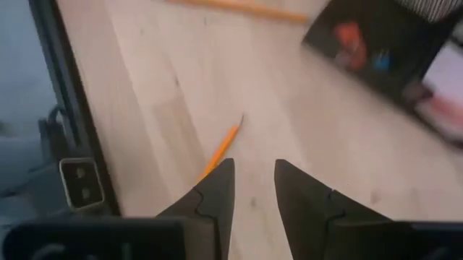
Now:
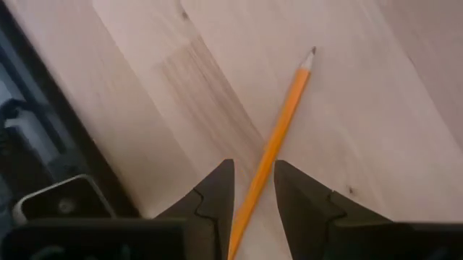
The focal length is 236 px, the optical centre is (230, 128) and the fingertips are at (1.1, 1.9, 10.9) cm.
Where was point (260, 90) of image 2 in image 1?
[210, 132]
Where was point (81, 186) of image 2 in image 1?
[88, 165]
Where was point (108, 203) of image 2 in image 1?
[102, 186]
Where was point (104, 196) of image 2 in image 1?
[100, 180]
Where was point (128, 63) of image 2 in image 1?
[137, 101]
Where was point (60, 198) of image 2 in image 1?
[77, 167]
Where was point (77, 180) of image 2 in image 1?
[85, 162]
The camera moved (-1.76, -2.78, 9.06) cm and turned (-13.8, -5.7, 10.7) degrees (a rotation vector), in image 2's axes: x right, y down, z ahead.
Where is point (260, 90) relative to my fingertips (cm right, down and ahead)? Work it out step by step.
Same point in image 1: (210, 132)
Lens distortion: small
Without the rotation = (210, 132) rotated by (13.8, 5.7, -10.7) degrees = (229, 76)
Disparity in x = 229 - 260 = -31 px
Pixels from centre = 229 - 230 = -1 px
Depth = (focal length * move right - pixels from centre * move ahead) / disparity = (236 * (-1.76) - (-1) * 9.06) / (-31) = (-415.36 - (-9.06)) / (-31) = -406.3 / (-31) = 13.1 cm
Right of the camera = (x - centre x) * depth / focal length = (260 - 230) * 13.1 / 236 = 1.7 cm
Down from the camera = (y - centre y) * depth / focal length = (90 - 128) * 13.1 / 236 = -2.1 cm
Offset = (right, down, depth) - fingertips = (1.7, -2.1, 13.1) - (1.1, 1.9, 10.9) = (0.6, -4.0, 2.2) cm
Would the fingertips close on that exact spot? no
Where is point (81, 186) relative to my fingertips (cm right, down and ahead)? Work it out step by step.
Same point in image 1: (88, 165)
Lens distortion: small
Without the rotation = (88, 165) rotated by (13.8, 5.7, -10.7) degrees = (124, 130)
Disparity in y = 130 - 186 = -56 px
Pixels from centre = 130 - 128 = 2 px
Depth = (focal length * move down - pixels from centre * move ahead) / disparity = (236 * (-2.78) - 2 * 9.06) / (-56) = (-656.08 - 18.12) / (-56) = -674.2 / (-56) = 12.0 cm
Right of the camera = (x - centre x) * depth / focal length = (81 - 230) * 12.0 / 236 = -7.6 cm
Down from the camera = (y - centre y) * depth / focal length = (186 - 128) * 12.0 / 236 = 2.9 cm
Offset = (right, down, depth) - fingertips = (-7.6, 2.9, 12.0) - (1.1, 1.9, 10.9) = (-8.7, 1.0, 1.1) cm
Would the fingertips close on that exact spot? no
